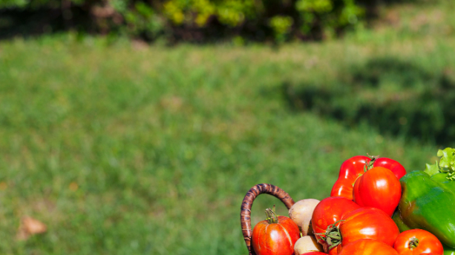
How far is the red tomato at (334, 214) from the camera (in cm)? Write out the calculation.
Endpoints: (357, 204), (324, 251)
Real size ~ 7.6 cm
Size in the image = sqrt((357 - 324)**2 + (251 - 204)**2) = 57 px
Focal length ~ 1190 px
Depth = focal length * real size / size in the image = 1190 * 7.6 / 57 = 158.7 cm
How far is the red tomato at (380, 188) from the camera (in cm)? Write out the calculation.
Endpoints: (355, 182), (400, 198)
Real size ~ 6.4 cm
Size in the image = sqrt((400 - 355)**2 + (198 - 182)**2) = 48 px
Depth = focal length * real size / size in the image = 1190 * 6.4 / 48 = 158.7 cm
